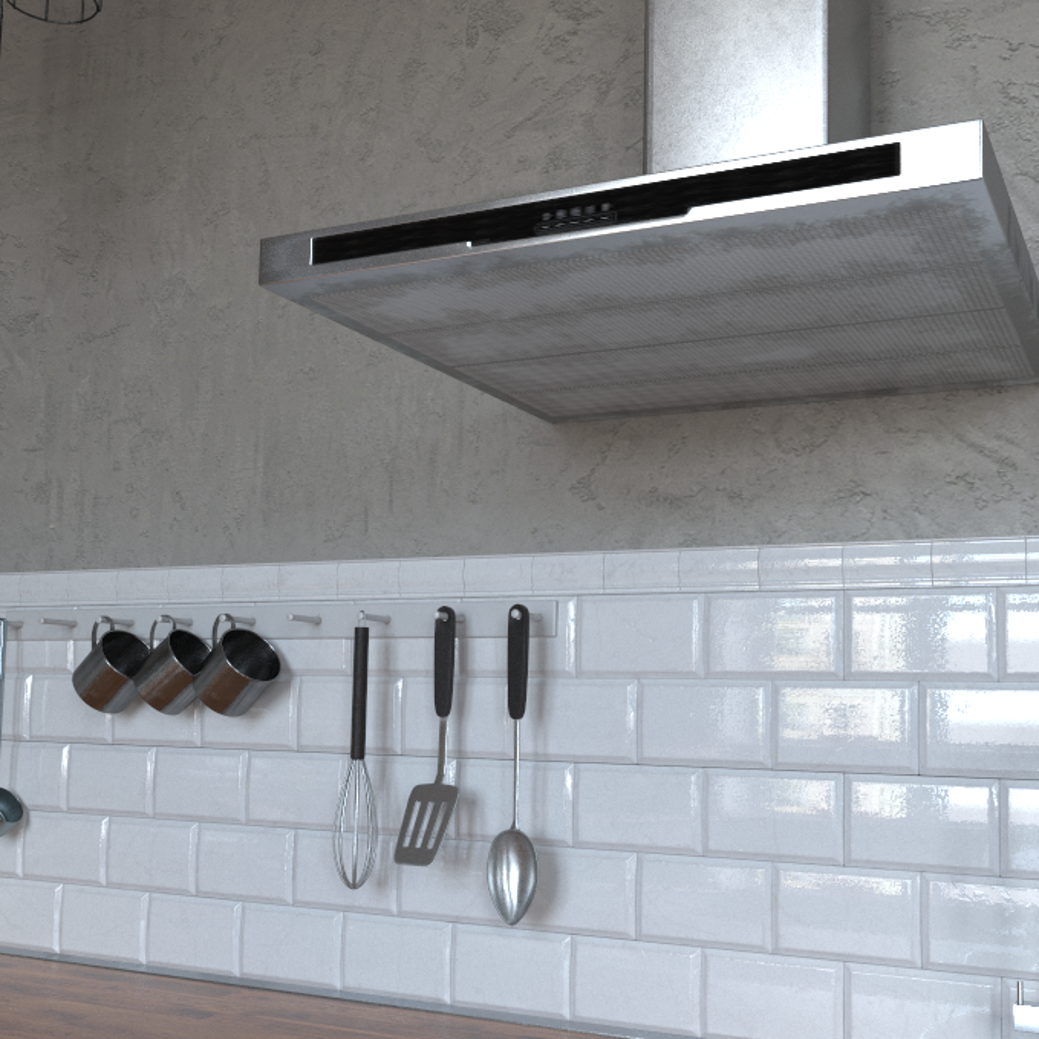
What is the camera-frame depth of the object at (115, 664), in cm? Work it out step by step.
Edges: (129, 621), (92, 707)
Real span parallel to the image plane: about 15.4 cm
Span in pixels = sqrt((129 - 92)^2 + (707 - 621)^2) = 94 px
Focal length: about 1360 px
Depth = focal length * real span / span in pixels = 1360 * 15.4 / 94 = 222.8 cm
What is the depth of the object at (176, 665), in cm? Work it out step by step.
Edges: (185, 622), (156, 710)
Real span parallel to the image plane: about 14.9 cm
Span in pixels = sqrt((185 - 156)^2 + (710 - 622)^2) = 93 px
Depth = focal length * real span / span in pixels = 1360 * 14.9 / 93 = 217.9 cm
